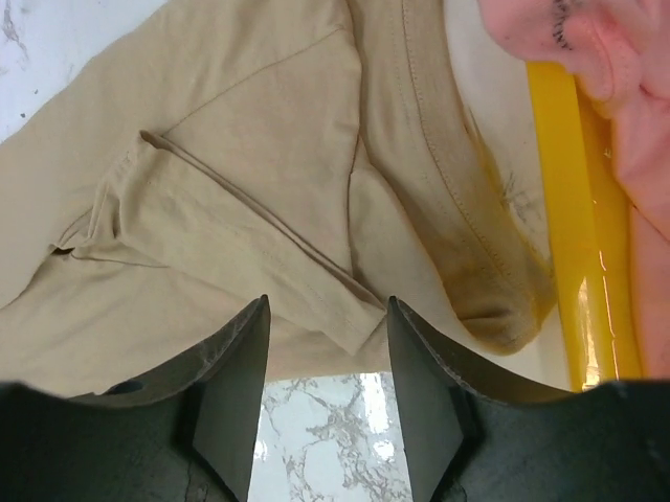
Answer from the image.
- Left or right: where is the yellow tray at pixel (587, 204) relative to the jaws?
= right
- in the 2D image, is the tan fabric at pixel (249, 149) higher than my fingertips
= Yes.
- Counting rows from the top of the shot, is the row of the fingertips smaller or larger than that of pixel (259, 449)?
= Smaller.
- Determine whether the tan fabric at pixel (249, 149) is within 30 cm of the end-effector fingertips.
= Yes.
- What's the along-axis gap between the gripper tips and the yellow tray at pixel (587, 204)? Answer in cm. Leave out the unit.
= 0.9
